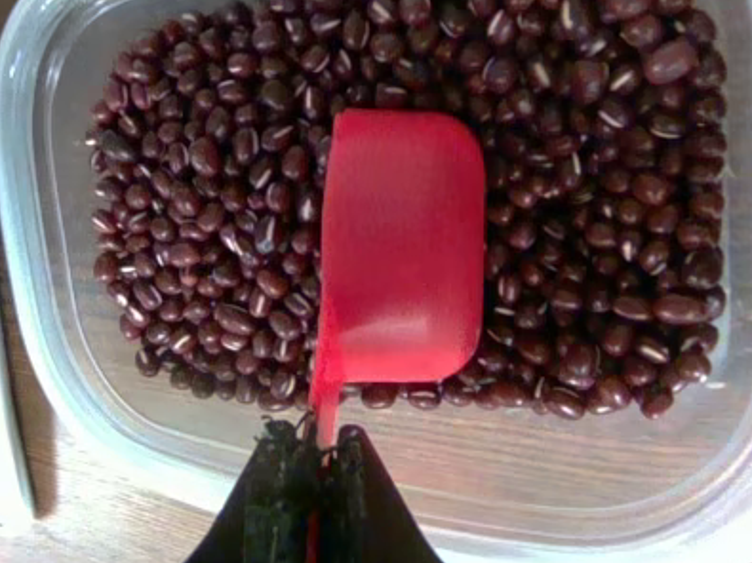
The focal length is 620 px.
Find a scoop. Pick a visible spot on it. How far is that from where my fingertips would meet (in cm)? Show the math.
Where the fingertips would meet: pixel (324, 455), depth ≈ 9.5 cm
Scoop: pixel (400, 314), depth ≈ 10.6 cm
Forward = object depth − fingertip depth = 10.6 − 9.5 = 1.1 cm
Right of the fingertips ≈ 1.3 cm
Down from the fingertips ≈ -2.0 cm
Total distance = √(forward² + right² + down²) = √(1.1² + 1.3² + (-2.0)²) = 2.6 cm
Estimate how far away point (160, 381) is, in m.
0.155
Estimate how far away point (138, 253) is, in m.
0.153
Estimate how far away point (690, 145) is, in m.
0.104
